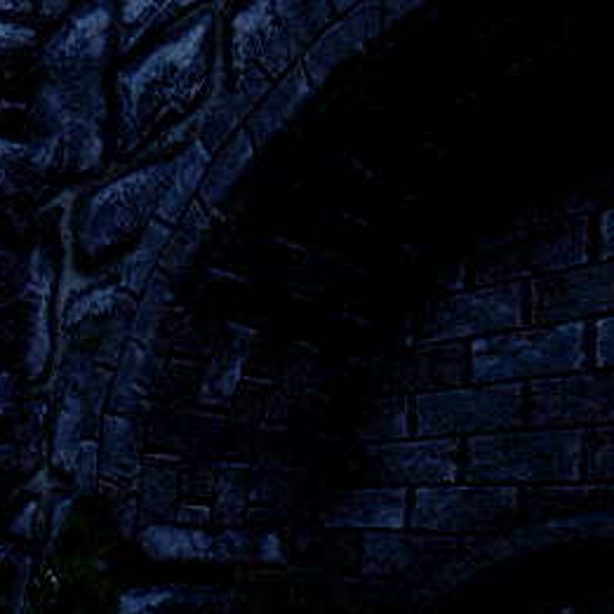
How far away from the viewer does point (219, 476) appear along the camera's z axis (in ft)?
9.06

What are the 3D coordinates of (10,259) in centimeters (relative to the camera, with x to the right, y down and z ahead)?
(-132, -17, 343)

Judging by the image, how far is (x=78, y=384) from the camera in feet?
9.46

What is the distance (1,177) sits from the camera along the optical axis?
3539 millimetres

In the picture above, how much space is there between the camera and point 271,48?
94.5 inches

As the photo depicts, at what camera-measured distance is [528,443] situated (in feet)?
8.76

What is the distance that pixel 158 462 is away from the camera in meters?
2.56

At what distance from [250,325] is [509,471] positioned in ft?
3.53

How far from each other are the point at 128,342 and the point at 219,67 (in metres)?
0.95

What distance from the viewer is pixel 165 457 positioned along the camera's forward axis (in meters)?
2.58

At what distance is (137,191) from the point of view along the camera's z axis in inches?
114

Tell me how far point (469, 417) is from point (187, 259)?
1214 millimetres

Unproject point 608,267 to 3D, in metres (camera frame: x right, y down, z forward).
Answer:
(1.02, -0.10, 2.67)

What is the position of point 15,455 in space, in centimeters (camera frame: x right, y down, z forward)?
(-124, 64, 310)

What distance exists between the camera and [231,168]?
94.5 inches
